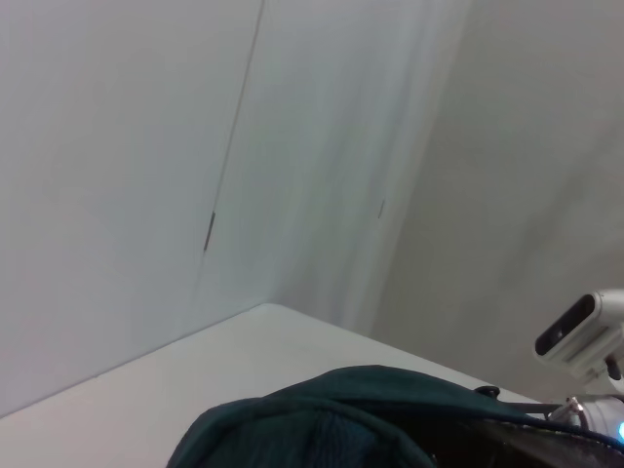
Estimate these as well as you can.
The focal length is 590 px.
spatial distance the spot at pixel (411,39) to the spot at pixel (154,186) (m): 0.74
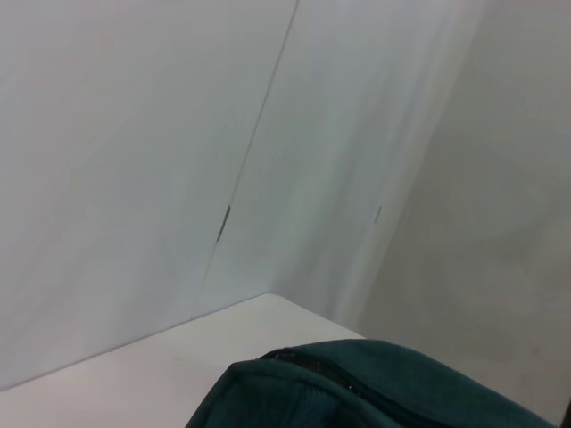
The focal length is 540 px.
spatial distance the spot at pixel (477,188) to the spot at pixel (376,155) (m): 0.60
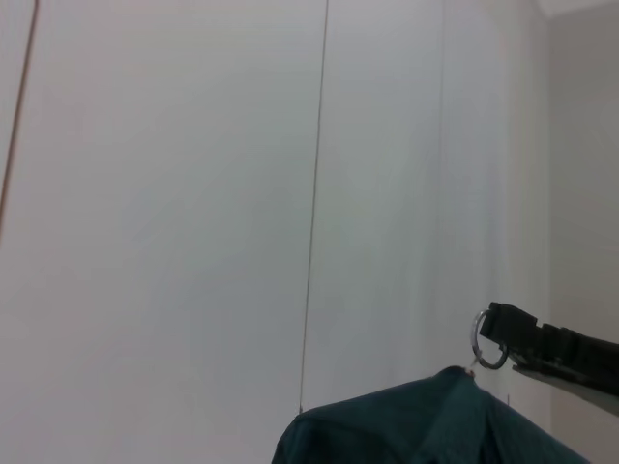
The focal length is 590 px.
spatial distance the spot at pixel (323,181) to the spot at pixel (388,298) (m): 0.22
